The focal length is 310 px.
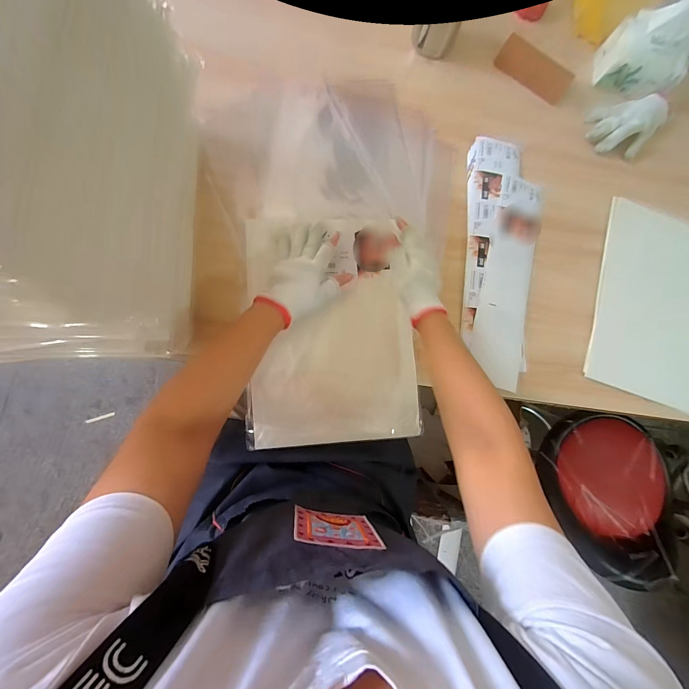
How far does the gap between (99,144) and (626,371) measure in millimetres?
1067

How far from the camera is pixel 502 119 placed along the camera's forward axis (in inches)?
24.53

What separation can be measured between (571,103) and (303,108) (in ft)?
1.743

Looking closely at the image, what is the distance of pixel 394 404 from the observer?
0.501m

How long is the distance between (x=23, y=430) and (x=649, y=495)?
1997 mm

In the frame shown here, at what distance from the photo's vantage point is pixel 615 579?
2.218 feet

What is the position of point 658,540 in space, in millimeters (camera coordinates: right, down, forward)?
(733, 458, 721)

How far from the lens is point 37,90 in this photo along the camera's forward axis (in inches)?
8.08

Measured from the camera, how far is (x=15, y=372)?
1.157m

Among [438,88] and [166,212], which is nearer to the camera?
[166,212]

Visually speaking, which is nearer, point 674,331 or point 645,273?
point 674,331

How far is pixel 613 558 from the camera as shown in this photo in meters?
0.695

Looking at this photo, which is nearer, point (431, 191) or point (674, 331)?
point (431, 191)

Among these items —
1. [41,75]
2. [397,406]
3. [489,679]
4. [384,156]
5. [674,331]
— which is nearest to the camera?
[489,679]

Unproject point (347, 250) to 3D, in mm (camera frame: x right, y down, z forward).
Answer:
(5, -157, 519)

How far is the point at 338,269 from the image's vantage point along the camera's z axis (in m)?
0.514

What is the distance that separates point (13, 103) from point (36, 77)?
1.30 inches

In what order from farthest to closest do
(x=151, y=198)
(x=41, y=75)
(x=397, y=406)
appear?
(x=397, y=406) → (x=151, y=198) → (x=41, y=75)

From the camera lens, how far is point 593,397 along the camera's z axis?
544 mm

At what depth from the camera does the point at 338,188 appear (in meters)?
0.555

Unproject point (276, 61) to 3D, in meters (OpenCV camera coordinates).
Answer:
(-0.125, -0.522, 0.570)

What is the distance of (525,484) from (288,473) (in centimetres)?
34.1

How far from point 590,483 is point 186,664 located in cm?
95.5
